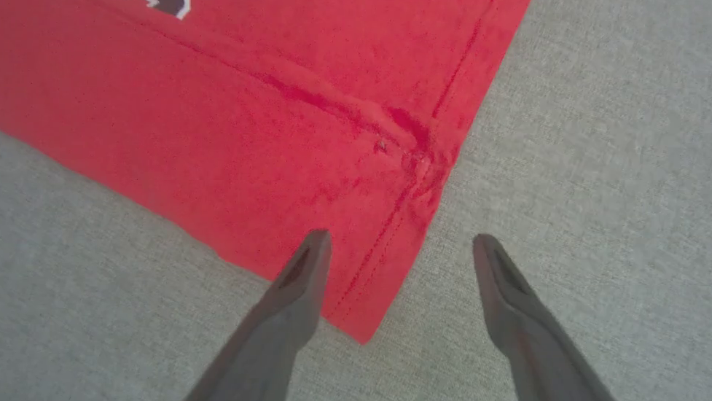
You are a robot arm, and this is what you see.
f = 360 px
Input: If I'm looking through this camera, how far away is the point at (393,57)?
Output: 168 mm.
Input: If I'm looking through this camera, how far away is the point at (1,174)?
Output: 177 mm.
Input: If I'm looking through this camera, how far away is the point at (170,310)?
Output: 160 mm.
Input: If I'm looking through this camera, how far away is the point at (630,294)?
Output: 144 mm.
Input: If I'm looking through this camera, how far away is the point at (188,55)?
Output: 174 mm.
Input: If I'm looking through this camera, how far away is the point at (412,372)?
Output: 146 mm.
Input: How far does the camera sit from the point at (321,13)?
Output: 173 mm.
